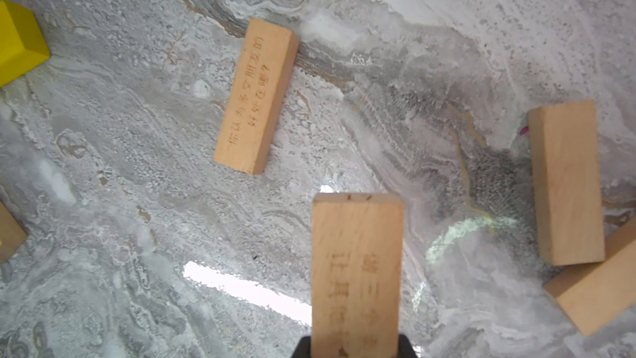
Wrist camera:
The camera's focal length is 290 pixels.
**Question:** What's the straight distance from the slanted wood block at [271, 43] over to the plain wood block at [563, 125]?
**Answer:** 152 millimeters

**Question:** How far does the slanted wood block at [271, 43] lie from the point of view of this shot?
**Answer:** 152 millimeters

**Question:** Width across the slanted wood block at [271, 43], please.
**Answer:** 27 millimeters

